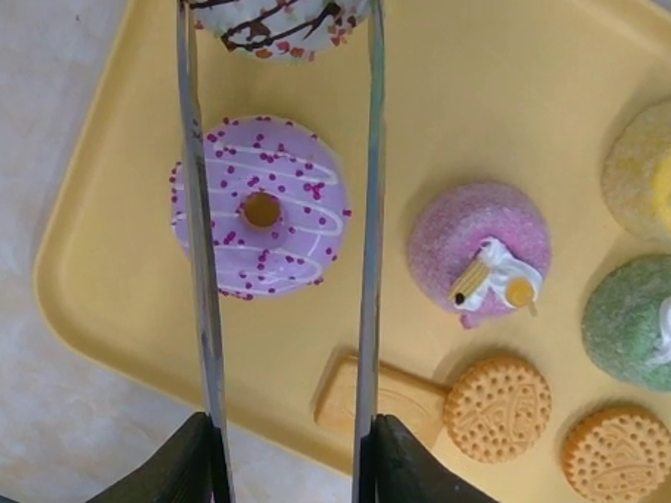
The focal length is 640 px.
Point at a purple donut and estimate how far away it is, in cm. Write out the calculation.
Pixel: (281, 212)
Edge pixels: (271, 116), (288, 294)
Span in pixels = √((288 − 271)² + (294 − 116)²) = 179 px
Physical span ≈ 6.4 cm
Depth = focal length × physical span / span in pixels = 640 × 6.4 / 179 = 22.9 cm
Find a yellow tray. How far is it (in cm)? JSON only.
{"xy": [524, 75], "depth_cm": 24.1}
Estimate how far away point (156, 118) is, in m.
0.251
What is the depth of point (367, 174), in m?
0.256
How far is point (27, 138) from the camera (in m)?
0.258
